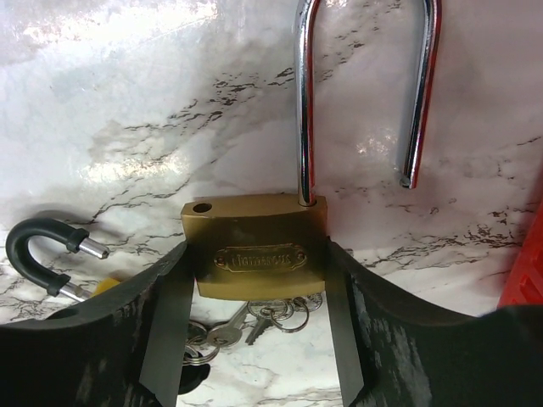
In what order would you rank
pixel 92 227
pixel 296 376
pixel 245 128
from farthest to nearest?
pixel 296 376, pixel 92 227, pixel 245 128

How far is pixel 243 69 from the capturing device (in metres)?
0.113

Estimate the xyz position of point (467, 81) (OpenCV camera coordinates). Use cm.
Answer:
(6.7, -4.3, 11.4)

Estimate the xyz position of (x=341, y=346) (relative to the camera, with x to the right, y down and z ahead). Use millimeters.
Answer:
(22, 45, 107)

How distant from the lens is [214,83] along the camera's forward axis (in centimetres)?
11.5

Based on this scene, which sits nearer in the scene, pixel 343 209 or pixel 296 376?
pixel 343 209

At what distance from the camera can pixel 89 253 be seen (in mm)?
141

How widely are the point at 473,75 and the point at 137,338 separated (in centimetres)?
13.1

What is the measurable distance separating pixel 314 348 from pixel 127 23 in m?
0.179

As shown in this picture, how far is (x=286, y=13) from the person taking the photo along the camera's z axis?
10.4 centimetres

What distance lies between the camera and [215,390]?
0.214 m

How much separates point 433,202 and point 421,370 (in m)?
0.099

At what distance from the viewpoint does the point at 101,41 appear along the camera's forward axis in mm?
109

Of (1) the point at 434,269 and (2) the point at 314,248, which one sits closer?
(2) the point at 314,248

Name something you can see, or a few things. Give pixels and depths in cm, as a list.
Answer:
- large brass padlock (259, 246): 13.2 cm

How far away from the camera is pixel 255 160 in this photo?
0.130 metres

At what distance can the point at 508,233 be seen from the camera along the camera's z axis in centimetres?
14.7

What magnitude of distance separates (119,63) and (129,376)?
0.317 ft
